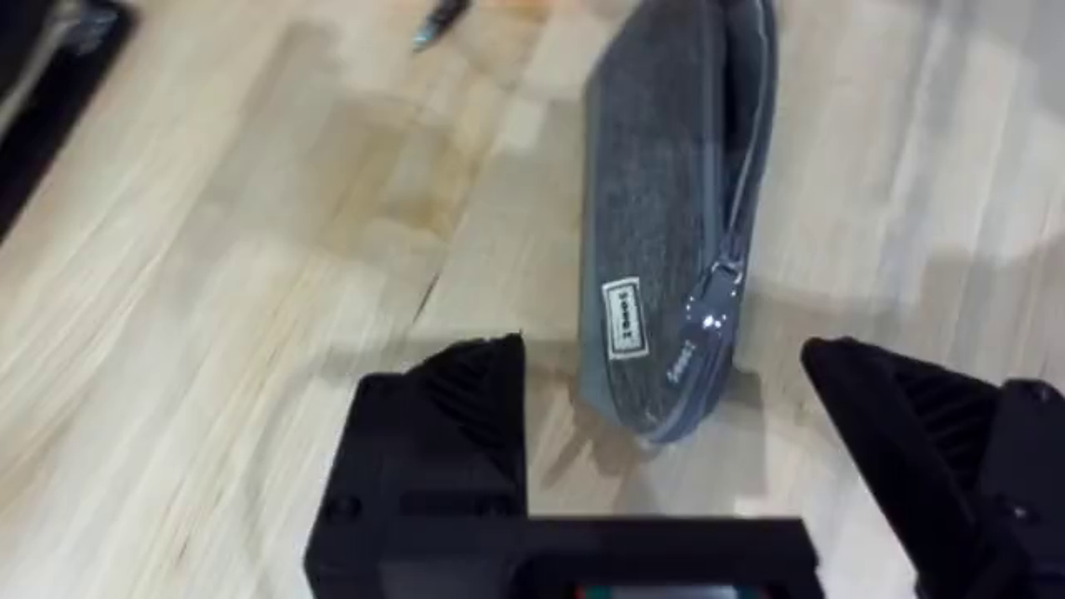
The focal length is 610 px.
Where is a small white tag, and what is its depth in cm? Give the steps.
Position in the image: (626, 335)
Opposite edges: (622, 280), (628, 358)
Span in pixels = sqrt((628 - 622)**2 + (358 - 280)**2) = 78 px
True span ~ 3.6 cm
Distance from the camera = focal length * true span / span in pixels = 610 * 3.6 / 78 = 28.2 cm
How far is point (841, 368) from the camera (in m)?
0.180
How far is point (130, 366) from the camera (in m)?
0.312
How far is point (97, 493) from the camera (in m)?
0.300
